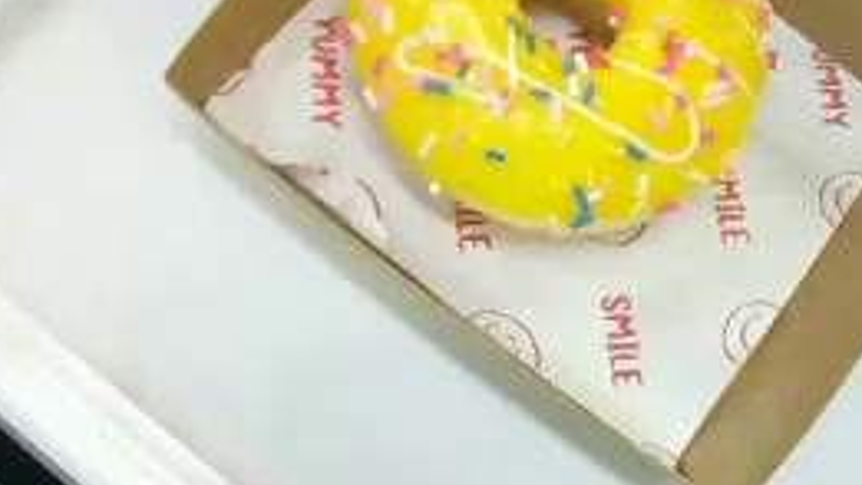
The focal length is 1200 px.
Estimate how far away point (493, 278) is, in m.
0.25
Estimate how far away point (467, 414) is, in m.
0.25
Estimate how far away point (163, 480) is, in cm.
21.9
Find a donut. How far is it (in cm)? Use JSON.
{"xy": [556, 136], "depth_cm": 23.2}
